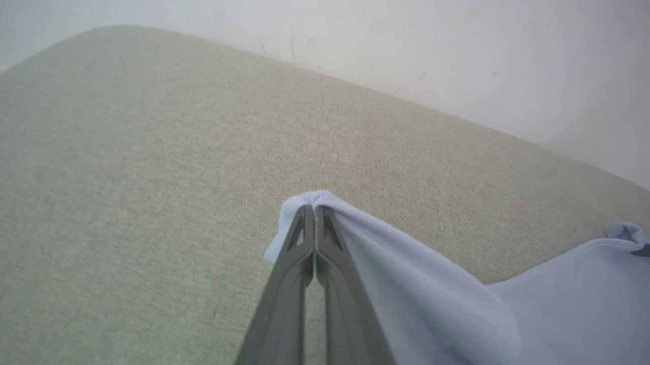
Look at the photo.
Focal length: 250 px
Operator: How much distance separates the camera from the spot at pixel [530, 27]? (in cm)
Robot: 40.6 centimeters
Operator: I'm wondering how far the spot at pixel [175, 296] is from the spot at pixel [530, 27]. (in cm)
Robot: 60.5 centimeters
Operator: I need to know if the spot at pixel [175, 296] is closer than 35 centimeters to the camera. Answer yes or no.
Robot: yes
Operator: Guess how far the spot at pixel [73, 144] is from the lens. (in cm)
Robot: 19.1 centimeters
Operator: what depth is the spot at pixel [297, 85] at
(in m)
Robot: 0.313 meters
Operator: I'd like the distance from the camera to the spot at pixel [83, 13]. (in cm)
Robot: 50.0 centimeters
